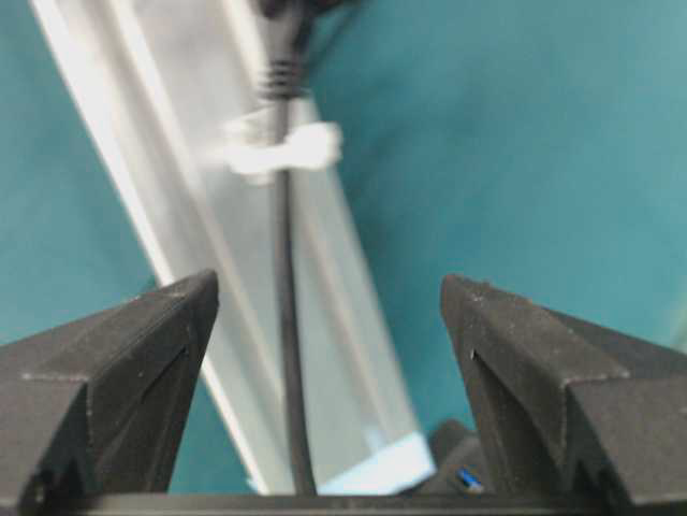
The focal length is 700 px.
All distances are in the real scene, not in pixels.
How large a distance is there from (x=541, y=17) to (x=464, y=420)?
16.8 centimetres

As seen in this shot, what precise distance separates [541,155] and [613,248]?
0.199 ft

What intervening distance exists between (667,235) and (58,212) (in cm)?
26.3

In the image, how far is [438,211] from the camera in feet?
0.900

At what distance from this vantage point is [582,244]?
0.306m

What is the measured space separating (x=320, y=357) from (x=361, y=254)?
52 mm

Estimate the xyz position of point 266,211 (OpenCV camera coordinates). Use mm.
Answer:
(-22, -17, 214)

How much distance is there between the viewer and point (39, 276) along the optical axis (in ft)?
0.725

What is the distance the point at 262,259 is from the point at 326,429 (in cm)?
6.3

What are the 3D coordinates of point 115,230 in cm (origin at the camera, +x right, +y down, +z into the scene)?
(-7.3, -1.2, 22.7)

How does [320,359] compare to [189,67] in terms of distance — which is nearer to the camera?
[189,67]

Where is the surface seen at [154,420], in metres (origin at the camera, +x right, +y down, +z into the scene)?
(-0.032, 0.026, 0.120)

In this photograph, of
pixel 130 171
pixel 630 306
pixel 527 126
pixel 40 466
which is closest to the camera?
pixel 40 466

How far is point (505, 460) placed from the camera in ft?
0.395

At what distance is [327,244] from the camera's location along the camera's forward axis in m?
0.221

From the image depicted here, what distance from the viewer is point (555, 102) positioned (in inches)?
11.21

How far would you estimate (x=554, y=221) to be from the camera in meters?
0.298

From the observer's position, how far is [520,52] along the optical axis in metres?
0.273

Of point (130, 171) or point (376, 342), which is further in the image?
point (376, 342)

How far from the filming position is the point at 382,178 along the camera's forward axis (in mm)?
262

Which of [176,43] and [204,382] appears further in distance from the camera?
[204,382]

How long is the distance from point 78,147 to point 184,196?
42 mm

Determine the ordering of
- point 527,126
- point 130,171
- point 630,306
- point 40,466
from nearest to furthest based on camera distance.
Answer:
point 40,466
point 130,171
point 527,126
point 630,306
